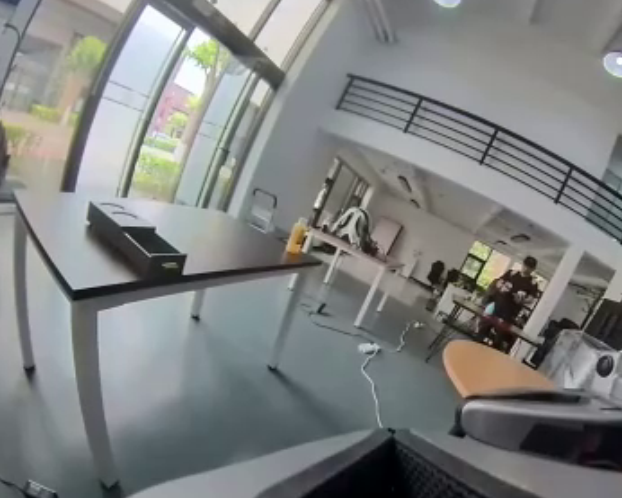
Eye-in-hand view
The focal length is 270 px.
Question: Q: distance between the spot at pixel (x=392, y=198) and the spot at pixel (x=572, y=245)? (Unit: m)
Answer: About 6.30 m apart.

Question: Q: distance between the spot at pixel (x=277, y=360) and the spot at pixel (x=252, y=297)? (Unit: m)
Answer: About 1.07 m apart.

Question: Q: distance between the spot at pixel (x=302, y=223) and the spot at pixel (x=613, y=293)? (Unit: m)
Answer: About 4.75 m apart.

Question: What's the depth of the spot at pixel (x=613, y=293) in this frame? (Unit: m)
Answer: It's 2.50 m away.

